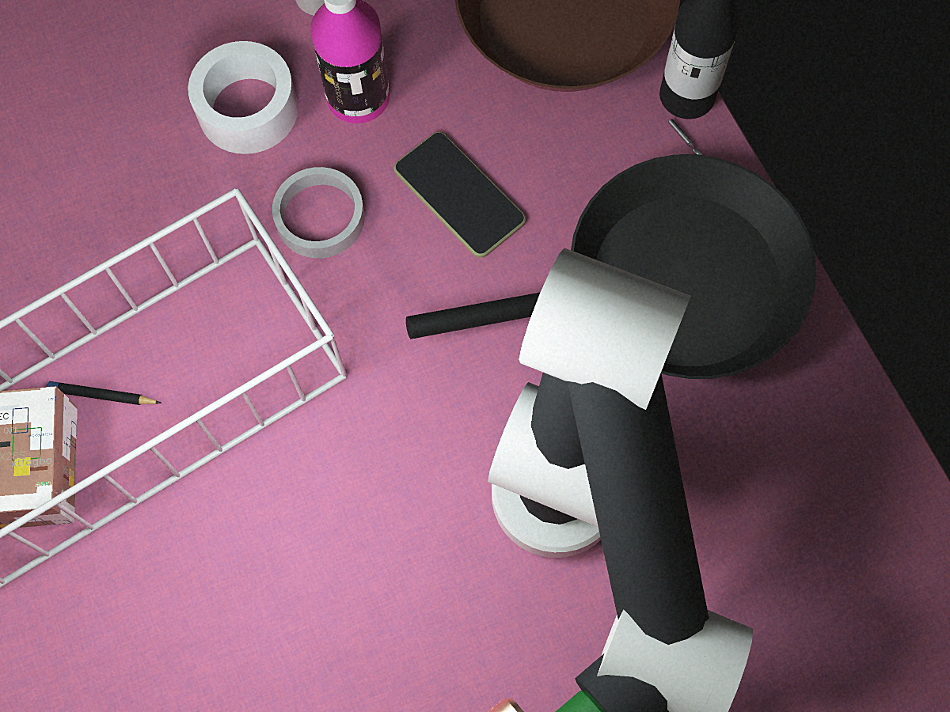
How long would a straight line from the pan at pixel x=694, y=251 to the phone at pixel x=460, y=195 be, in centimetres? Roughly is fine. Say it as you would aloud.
twenty-five centimetres
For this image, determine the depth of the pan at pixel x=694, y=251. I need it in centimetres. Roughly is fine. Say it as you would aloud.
one hundred twenty-seven centimetres
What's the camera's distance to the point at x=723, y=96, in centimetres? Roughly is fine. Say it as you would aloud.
two hundred twenty-two centimetres
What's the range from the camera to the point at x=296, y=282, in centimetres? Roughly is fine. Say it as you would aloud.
one hundred fourteen centimetres
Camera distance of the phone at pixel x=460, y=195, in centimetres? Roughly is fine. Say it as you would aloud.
one hundred twenty-nine centimetres
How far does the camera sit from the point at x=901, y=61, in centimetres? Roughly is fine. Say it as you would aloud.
two hundred twenty-four centimetres
